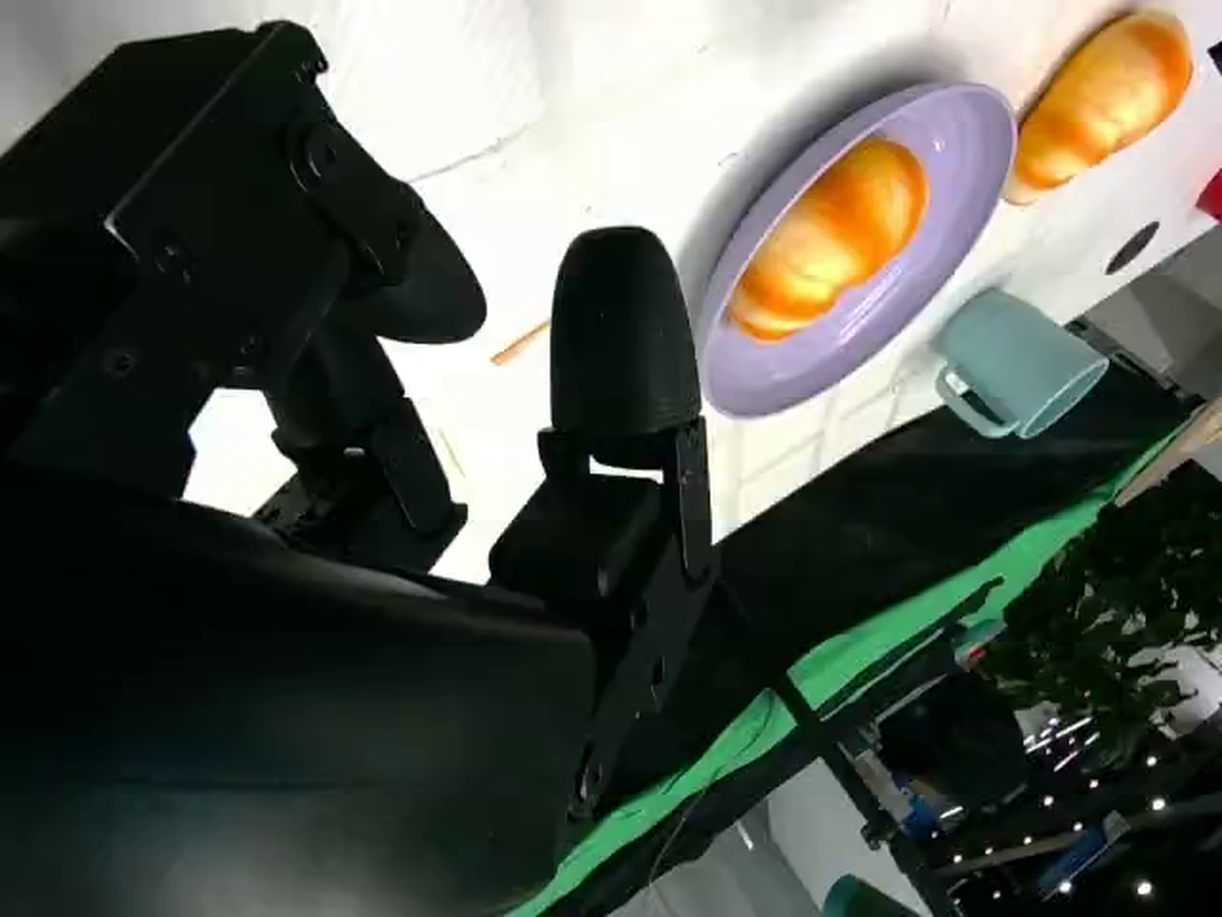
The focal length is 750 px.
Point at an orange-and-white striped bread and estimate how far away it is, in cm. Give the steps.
Location: (835, 234)
Edges: (743, 332), (915, 159)
Span in pixels = sqrt((915 - 743)^2 + (332 - 159)^2) = 244 px
Physical span: about 10.3 cm
Distance from the camera = focal length * physical span / span in pixels = 750 * 10.3 / 244 = 31.7 cm
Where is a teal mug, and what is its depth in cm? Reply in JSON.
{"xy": [1011, 367], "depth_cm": 52.2}
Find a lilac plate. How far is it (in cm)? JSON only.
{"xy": [965, 170], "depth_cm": 38.0}
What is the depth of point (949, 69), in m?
0.331
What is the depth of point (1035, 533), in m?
0.963
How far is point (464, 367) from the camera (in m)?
0.302
